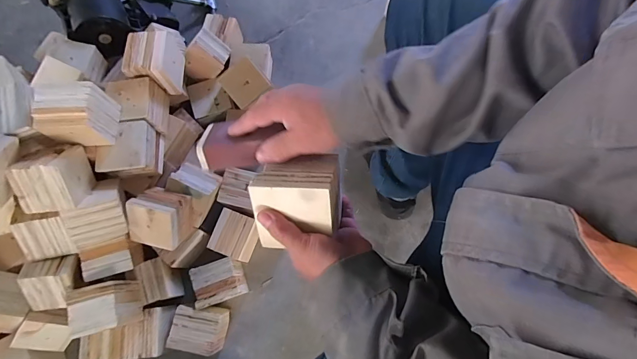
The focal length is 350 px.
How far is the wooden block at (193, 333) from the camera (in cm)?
75.8
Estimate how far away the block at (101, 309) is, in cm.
69.0
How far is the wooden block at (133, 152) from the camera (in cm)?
71.0
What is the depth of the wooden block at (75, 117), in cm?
63.7
